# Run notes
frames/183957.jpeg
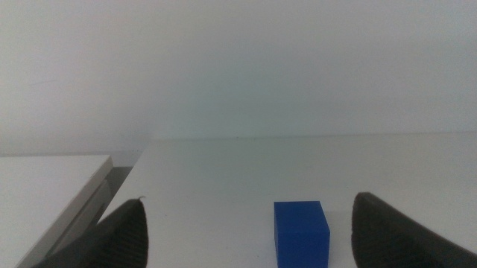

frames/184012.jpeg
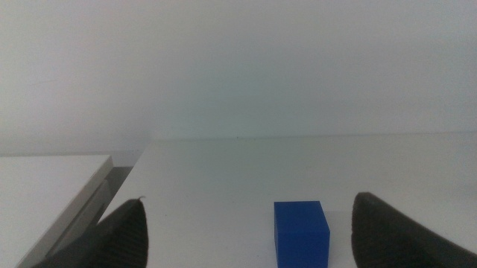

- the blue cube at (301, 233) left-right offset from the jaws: right 5.5 cm
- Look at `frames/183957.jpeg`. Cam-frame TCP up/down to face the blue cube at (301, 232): down
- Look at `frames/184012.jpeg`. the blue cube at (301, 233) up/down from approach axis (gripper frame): down 12.8 cm
